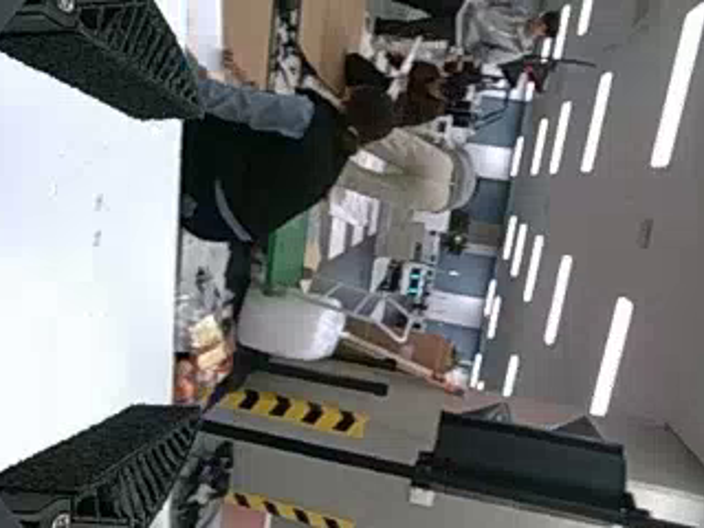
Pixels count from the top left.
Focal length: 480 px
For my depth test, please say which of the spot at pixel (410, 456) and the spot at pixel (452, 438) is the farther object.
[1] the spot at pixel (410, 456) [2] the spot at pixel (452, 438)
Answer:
1
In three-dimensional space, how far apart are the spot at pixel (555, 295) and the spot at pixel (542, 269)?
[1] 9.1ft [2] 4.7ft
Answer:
2
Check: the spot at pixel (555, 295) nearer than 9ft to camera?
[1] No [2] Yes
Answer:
1
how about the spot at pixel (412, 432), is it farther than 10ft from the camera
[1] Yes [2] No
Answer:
2
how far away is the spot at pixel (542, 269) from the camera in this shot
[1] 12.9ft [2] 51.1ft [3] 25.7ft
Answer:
3
